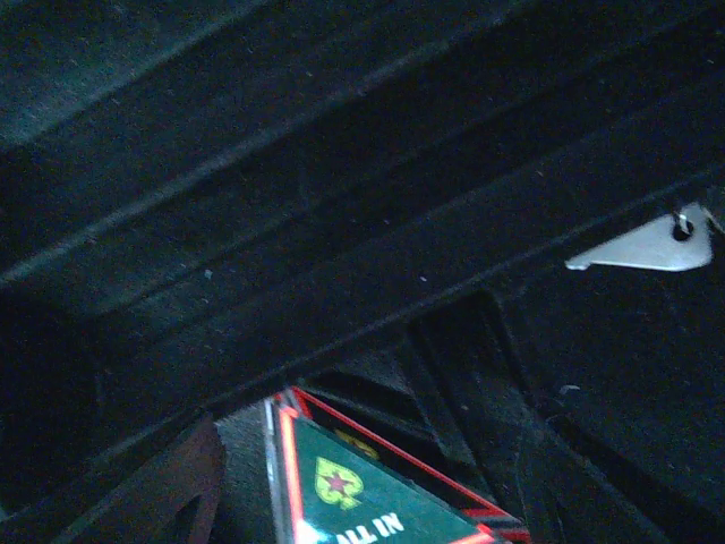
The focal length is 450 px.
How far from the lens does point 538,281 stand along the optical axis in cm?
11.0

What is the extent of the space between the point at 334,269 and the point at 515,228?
4.3 cm

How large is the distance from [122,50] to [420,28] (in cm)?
6.9

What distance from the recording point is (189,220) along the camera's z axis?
0.11 m

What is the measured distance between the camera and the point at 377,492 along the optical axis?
11.4 centimetres

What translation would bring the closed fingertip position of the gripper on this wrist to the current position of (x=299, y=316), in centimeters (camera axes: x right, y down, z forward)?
(-1.6, -2.3, 0.9)

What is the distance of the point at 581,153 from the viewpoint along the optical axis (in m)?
0.10

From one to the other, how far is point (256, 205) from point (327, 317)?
0.03 metres

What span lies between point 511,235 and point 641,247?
0.124ft

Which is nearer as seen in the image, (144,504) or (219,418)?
(144,504)

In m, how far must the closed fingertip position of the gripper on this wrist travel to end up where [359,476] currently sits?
0.03

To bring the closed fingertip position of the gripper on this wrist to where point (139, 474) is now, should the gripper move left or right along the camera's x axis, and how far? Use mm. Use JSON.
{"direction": "left", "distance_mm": 33}

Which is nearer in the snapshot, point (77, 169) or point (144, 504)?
point (144, 504)

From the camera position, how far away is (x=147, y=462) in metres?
0.07

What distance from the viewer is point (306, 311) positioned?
4.10 inches

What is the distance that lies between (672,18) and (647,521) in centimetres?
10.2

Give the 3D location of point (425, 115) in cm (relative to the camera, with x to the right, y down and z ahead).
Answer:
(1.4, -3.6, 10.2)

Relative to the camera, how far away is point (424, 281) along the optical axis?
98 mm

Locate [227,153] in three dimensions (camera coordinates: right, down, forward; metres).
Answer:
(-0.033, -0.028, 0.106)

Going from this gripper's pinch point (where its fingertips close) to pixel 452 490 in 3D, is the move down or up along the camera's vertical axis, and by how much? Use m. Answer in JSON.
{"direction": "down", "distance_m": 0.023}

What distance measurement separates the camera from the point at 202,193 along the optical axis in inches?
4.25

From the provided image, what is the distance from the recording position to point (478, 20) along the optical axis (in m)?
0.10

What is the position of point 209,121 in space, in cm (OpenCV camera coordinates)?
(-3.7, -3.5, 10.5)

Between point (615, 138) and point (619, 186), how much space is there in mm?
14
